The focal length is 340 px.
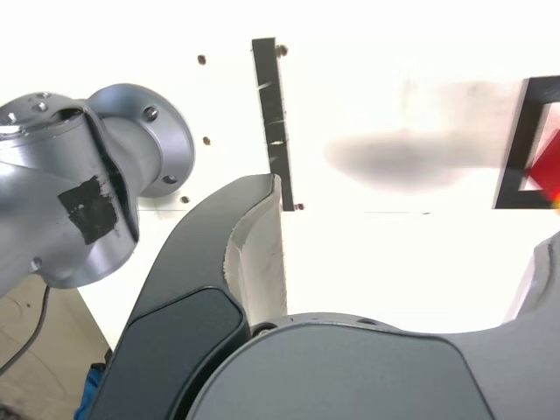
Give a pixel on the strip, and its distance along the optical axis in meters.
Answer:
(273,122), 0.282 meters

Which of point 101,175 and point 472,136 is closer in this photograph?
point 101,175

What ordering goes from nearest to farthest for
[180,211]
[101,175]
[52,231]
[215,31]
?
[52,231] → [101,175] → [215,31] → [180,211]

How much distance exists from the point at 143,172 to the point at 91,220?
0.212 feet

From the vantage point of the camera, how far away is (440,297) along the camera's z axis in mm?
351

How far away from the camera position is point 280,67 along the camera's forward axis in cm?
25.8

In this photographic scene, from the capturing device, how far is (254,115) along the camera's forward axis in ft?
0.92

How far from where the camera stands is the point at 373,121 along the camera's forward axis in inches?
10.53

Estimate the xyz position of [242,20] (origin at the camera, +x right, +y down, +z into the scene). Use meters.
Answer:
(-0.025, -0.137, 0.244)

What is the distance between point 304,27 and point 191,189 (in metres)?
0.17

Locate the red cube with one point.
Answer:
[549, 167]

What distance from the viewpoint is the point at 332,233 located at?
1.086ft

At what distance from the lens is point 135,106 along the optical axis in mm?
276

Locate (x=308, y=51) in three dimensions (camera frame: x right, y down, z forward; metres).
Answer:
(0.022, -0.116, 0.248)

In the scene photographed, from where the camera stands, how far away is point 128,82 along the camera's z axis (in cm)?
28.3

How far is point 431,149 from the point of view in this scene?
271 mm

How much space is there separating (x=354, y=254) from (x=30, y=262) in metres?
0.26

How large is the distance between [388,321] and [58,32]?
41.7 centimetres

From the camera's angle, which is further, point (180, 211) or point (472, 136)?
point (180, 211)
